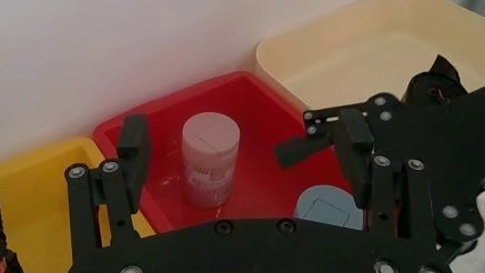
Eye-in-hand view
Question: How long is the translucent jar, measured along its longest visible side (centimetres)? Leave out the unit.
Answer: 9.0

Question: width of the translucent jar (centimetres)? Leave out the unit.
Answer: 4.7

